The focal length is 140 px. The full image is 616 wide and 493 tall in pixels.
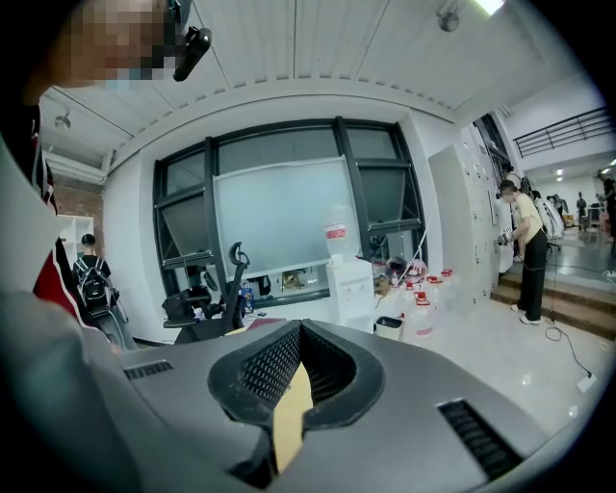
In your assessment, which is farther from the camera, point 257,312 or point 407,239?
point 407,239

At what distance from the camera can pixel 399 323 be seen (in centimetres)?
111.4

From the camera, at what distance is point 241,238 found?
5.073ft

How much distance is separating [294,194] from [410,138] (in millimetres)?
1734

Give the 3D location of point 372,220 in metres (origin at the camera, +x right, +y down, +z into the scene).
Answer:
(0.865, -0.348, 1.827)

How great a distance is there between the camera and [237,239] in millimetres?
1543

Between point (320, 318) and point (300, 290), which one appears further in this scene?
point (300, 290)

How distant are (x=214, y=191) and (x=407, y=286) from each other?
228.1cm

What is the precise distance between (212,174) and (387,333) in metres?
2.45

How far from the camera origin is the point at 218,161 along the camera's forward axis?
1.53 metres

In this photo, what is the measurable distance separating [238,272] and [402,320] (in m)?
1.44

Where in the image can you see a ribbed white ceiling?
(318, 58)

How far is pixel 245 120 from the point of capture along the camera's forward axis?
128.1cm

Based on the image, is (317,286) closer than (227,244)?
No

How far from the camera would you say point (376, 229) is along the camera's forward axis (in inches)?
61.79

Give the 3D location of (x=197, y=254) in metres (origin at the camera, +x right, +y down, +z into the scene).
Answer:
(-1.271, 0.086, 1.456)

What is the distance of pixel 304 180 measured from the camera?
156.1 centimetres

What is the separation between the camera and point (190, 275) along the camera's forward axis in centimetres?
158.0
